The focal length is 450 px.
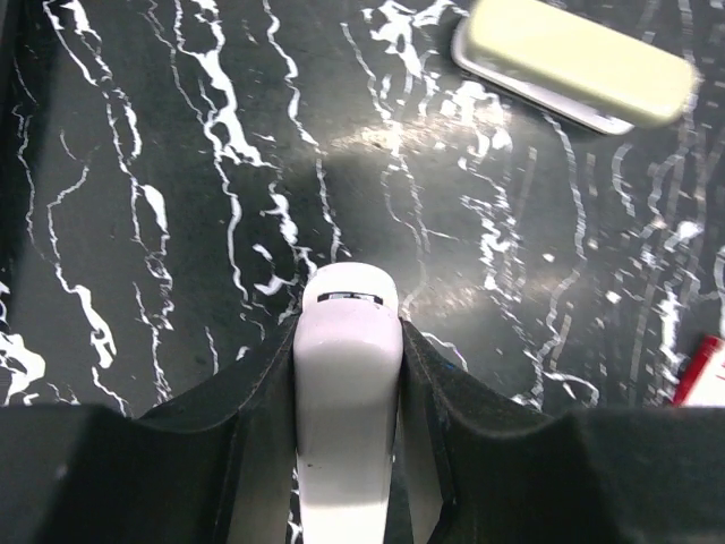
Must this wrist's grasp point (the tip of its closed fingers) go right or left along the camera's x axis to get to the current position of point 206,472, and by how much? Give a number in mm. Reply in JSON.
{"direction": "left", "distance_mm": 16}

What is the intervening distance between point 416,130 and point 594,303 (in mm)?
149

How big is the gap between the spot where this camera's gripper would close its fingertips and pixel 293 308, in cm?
11.9

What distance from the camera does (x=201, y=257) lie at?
0.255 meters

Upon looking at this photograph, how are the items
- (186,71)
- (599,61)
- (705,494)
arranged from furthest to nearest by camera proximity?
(186,71) > (599,61) > (705,494)

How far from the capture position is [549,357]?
27.4 cm

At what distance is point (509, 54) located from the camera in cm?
19.8

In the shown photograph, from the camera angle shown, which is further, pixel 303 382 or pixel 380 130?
pixel 380 130

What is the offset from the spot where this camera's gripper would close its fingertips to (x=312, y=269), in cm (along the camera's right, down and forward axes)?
(-2.3, -2.2, 10.9)

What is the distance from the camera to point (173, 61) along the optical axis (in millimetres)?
231

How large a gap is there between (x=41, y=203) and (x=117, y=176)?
4.7cm

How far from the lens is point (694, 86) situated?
239 millimetres

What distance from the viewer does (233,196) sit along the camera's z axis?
0.248 meters

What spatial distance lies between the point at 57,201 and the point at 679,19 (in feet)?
1.151

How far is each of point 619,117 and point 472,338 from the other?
14.0 centimetres

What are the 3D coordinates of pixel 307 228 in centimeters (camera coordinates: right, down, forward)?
(-2.6, -2.7, 25.3)

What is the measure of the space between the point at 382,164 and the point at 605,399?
0.675ft

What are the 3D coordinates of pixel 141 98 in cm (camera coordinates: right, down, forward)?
(-11.4, -9.5, 23.5)

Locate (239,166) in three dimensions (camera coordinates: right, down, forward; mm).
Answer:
(-63, -60, 244)

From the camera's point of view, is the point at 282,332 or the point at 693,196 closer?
the point at 282,332

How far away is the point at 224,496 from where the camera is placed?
6.2 centimetres

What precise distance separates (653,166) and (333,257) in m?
0.189

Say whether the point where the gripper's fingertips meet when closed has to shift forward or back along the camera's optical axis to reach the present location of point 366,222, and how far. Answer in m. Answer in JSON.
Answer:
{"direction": "forward", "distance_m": 0.103}

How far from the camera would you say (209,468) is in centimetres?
5.4

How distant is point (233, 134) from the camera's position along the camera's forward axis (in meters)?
0.240

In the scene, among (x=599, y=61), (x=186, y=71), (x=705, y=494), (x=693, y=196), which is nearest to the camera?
(x=705, y=494)
